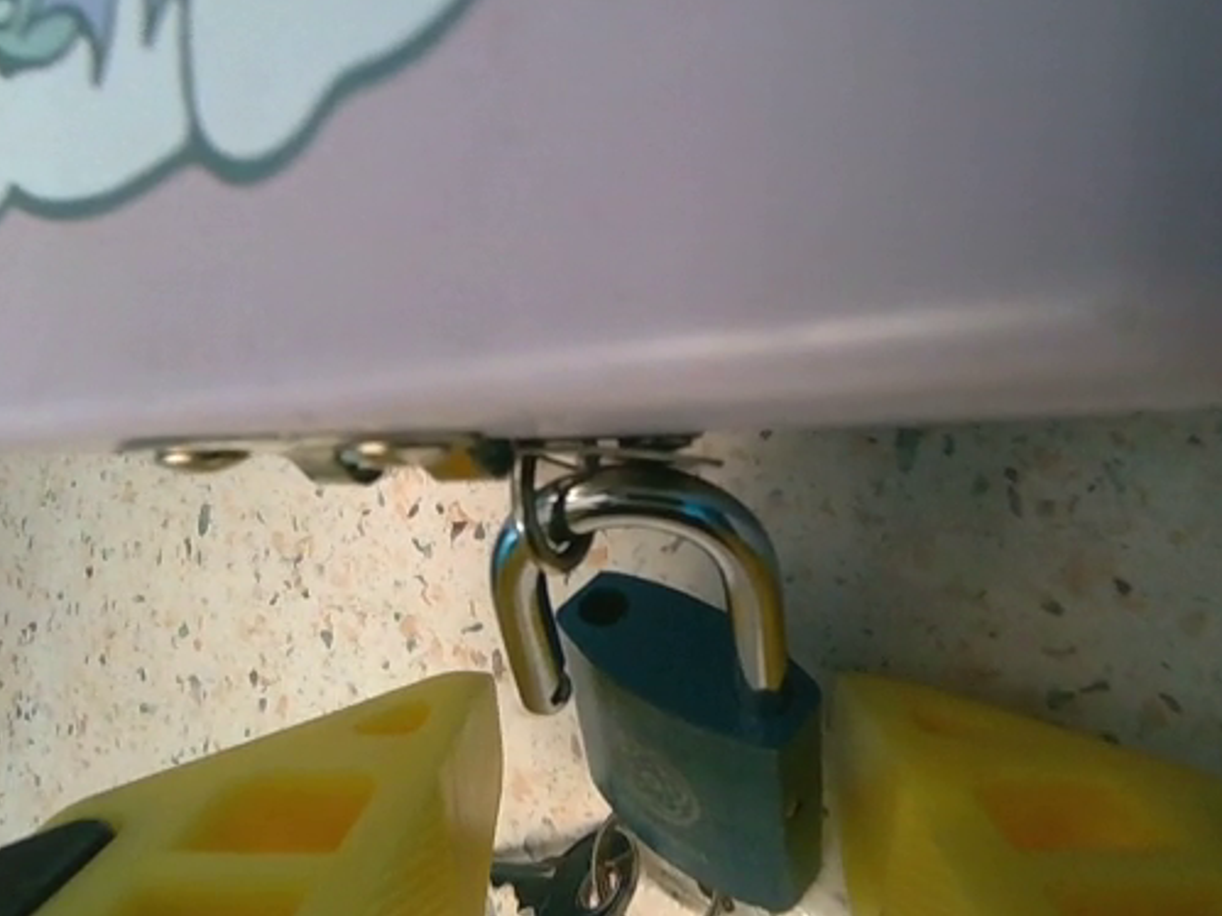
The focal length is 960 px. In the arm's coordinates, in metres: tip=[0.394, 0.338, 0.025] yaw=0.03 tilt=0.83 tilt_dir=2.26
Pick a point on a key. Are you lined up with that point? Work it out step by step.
Key: at (562, 885)
Going straight down, the gripper lands at: (664, 718)
Error right in the picture ≈ -0.021 m
Error up in the picture ≈ -0.021 m
Picture right, in the arm's axes = (cos(yaw), sin(yaw)) = (cos(0.03), sin(0.03)) = (1.000, 0.030)
Picture up, in the arm's axes = (-sin(yaw), cos(yaw)) = (-0.030, 1.000)
Move = error right × picture right + error up × picture up = -0.021 × (1.000, 0.030) + (-0.021) × (-0.030, 1.000) = (-0.020, -0.022) m
Goal = tip + move = (0.394, 0.338) + (-0.020, -0.022) = (0.374, 0.316) m
Distance to move = √((-0.020)² + (-0.022)²) = 0.030 m
Lined up (within 0.02 m)? 0.030 ≥ 0.02, so no
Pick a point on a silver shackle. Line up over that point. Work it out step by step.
Silver shackle: at (642, 513)
Going straight down, the gripper lands at: (664, 718)
Error right in the picture ≈ 0.010 m (measured parallel to the ground, though from here the point appears left of the landing spot)
Error up in the picture ≈ 0.020 m
Picture right, in the arm's axes = (cos(yaw), sin(yaw)) = (cos(0.03), sin(0.03)) = (1.000, 0.030)
Picture up, in the arm's axes = (-sin(yaw), cos(yaw)) = (-0.030, 1.000)
Move = error right × picture right + error up × picture up = 0.010 × (1.000, 0.030) + 0.020 × (-0.030, 1.000) = (0.009, 0.020) m
Goal = tip + move = (0.394, 0.338) + (0.009, 0.020) = (0.403, 0.358) m
Distance to move = √(0.009² + 0.020²) = 0.022 m
Lined up before moving (within 0.02 m)? 0.022 ≥ 0.02, so no
